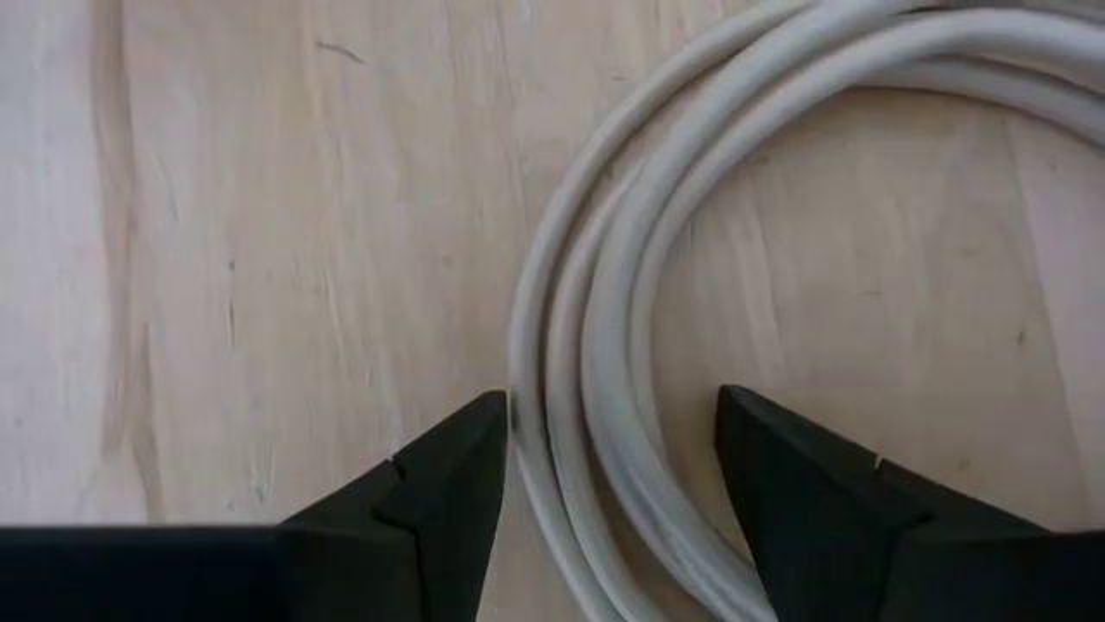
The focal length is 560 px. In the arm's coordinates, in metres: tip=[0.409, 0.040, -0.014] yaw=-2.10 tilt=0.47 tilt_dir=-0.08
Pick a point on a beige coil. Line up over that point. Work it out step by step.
Beige coil: at (693, 156)
Going straight down, the gripper lands at: (608, 409)
Gap right in the image ≈ 0.016 m
Gap up in the image ≈ 0.043 m
Image right, in the arm's axes = (cos(yaw), sin(yaw)) = (cos(-2.10), sin(-2.10)) = (-0.505, -0.863)
Image up, in the arm's axes = (-sin(yaw), cos(yaw)) = (0.863, -0.505)
Move = gap right × image right + gap up × image up = 0.016 × (-0.505, -0.863) + 0.043 × (0.863, -0.505) = (0.029, -0.036) m
Target = tip + move = (0.409, 0.040) + (0.029, -0.036) = (0.438, 0.004) m
Length of the move = √(0.029² + (-0.036)²) = 0.046 m
Lined up before the move (within 0.02 m)? 0.046 ≥ 0.02, so no
